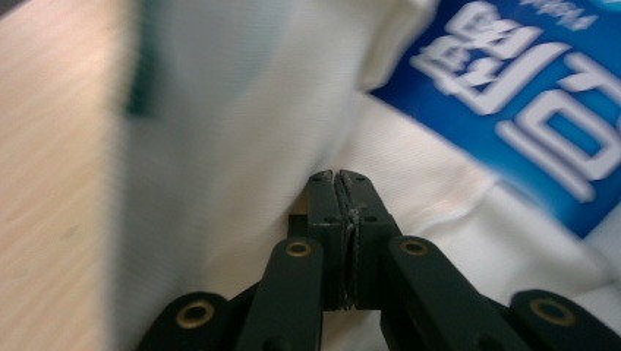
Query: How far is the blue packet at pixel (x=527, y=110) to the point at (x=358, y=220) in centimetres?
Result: 8.1cm
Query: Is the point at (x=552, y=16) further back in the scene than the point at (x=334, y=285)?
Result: yes
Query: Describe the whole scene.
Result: A black gripper with its jaws closed is held over white, fabric-like material. A blue item with large white lettering is at the upper right. A light wood-toned surface shows on the left.
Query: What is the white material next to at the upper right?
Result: The white material is next to a blue item with white lettering.
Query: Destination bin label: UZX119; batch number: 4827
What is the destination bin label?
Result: UZX119
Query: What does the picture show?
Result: It shows a close-up of a black gripper in front of white, cloth-like material and a blue item with white lettering.
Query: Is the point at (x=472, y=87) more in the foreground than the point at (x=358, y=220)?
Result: no
